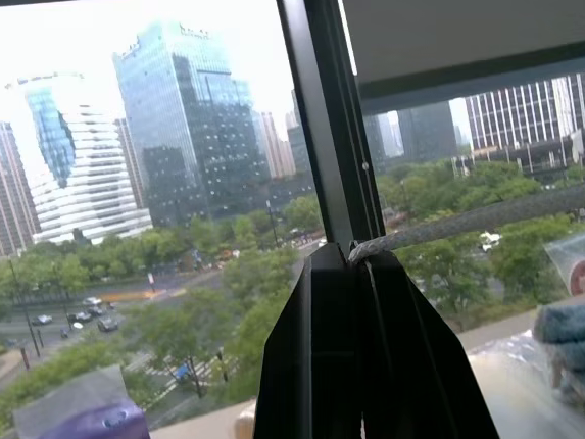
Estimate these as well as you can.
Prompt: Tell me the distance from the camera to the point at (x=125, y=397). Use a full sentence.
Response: The point at (x=125, y=397) has a depth from the camera of 0.441 meters.

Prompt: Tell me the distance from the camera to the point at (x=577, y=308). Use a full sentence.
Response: The point at (x=577, y=308) has a depth from the camera of 0.389 meters.

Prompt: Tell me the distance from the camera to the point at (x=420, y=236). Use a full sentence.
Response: The point at (x=420, y=236) has a depth from the camera of 0.087 meters.

